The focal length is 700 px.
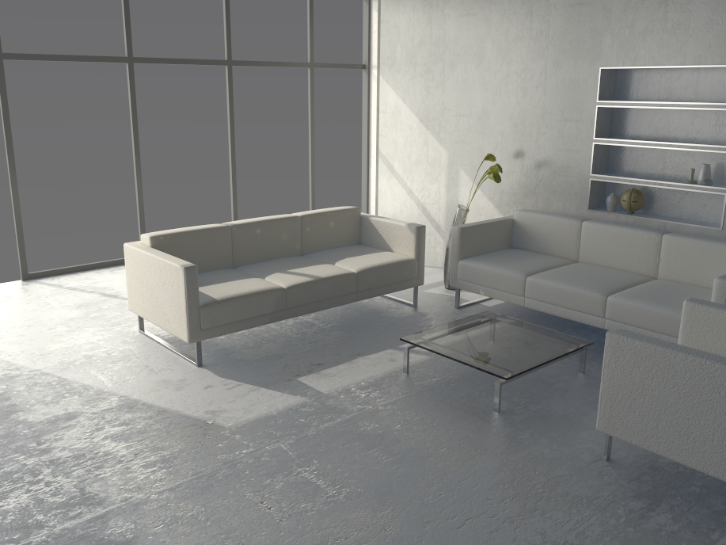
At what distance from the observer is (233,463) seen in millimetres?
2953

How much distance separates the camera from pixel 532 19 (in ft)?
16.8

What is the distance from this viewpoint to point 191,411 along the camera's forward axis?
134 inches

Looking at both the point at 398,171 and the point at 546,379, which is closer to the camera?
the point at 546,379

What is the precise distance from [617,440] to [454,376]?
954mm

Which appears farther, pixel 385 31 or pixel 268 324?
pixel 385 31

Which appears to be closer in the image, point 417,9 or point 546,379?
point 546,379

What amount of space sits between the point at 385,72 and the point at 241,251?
8.42 ft

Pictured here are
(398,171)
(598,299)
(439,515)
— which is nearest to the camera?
(439,515)

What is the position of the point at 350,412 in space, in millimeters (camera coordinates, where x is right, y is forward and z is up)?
(-62, 3424, -681)

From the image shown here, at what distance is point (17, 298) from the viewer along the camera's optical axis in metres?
5.20

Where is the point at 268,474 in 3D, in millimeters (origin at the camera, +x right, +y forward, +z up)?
(-385, 2866, -827)

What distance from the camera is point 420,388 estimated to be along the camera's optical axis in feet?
12.2

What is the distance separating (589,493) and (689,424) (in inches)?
18.3

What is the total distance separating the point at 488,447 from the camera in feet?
10.2

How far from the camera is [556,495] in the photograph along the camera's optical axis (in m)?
2.75

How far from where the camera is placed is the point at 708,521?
2.59 m

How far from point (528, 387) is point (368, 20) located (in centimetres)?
500

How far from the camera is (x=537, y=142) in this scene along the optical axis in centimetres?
527

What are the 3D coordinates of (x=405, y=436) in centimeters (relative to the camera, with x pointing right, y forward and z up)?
(19, 320, -74)

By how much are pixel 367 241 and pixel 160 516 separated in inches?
121

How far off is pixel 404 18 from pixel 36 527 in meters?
4.96

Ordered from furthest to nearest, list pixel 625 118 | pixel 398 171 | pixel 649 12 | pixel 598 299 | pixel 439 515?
pixel 398 171 > pixel 625 118 > pixel 649 12 > pixel 598 299 > pixel 439 515
